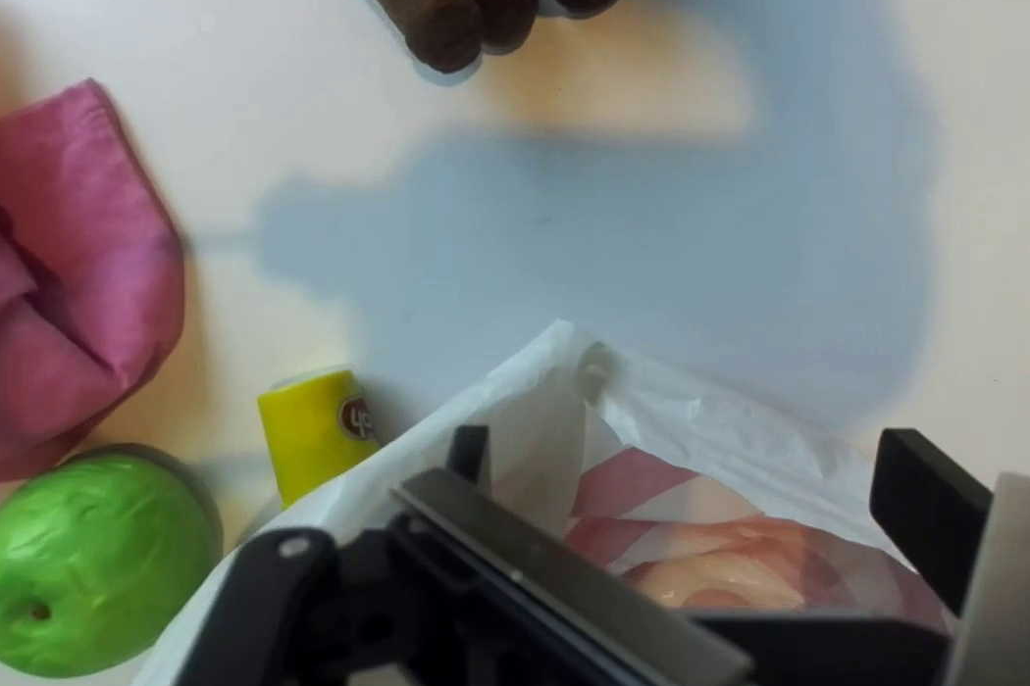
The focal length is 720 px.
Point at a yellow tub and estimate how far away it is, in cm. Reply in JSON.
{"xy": [307, 436], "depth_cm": 26.5}
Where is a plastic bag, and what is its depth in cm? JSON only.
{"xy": [702, 416], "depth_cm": 26.6}
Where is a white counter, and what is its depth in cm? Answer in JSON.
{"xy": [1027, 140], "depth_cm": 29.5}
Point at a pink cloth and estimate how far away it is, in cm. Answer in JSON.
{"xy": [45, 288], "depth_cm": 29.2}
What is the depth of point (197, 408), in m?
0.309
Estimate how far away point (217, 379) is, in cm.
30.7
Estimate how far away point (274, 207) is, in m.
0.295
